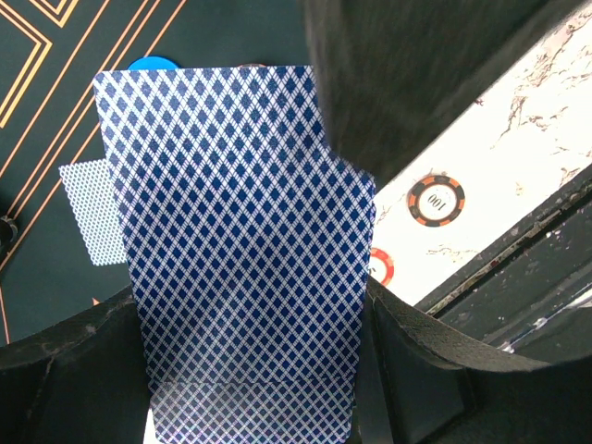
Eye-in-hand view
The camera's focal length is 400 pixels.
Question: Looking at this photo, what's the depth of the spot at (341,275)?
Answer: 0.107 metres

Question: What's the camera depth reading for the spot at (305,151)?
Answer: 0.095 metres

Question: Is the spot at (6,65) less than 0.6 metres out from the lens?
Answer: Yes

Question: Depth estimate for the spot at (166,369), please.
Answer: 0.115 metres

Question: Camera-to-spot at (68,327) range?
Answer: 0.086 metres

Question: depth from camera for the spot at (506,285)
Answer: 0.335 metres

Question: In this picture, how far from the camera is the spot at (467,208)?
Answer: 0.311 metres

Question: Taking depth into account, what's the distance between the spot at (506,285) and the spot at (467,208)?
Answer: 0.079 metres

